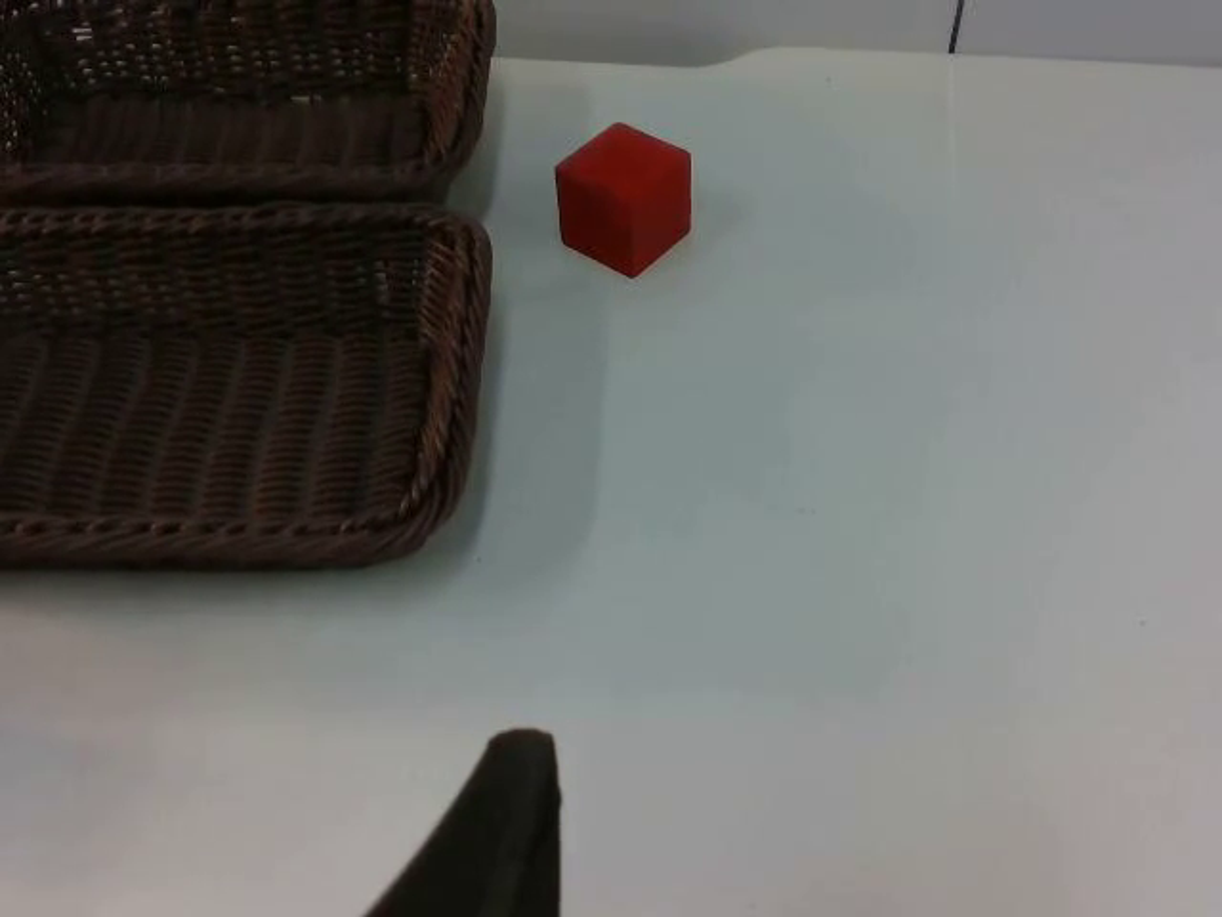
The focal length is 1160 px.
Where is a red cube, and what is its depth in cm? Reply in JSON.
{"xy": [623, 197], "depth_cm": 55.9}
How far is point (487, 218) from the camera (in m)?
0.631
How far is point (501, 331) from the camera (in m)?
0.572
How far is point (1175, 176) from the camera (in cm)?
63.2
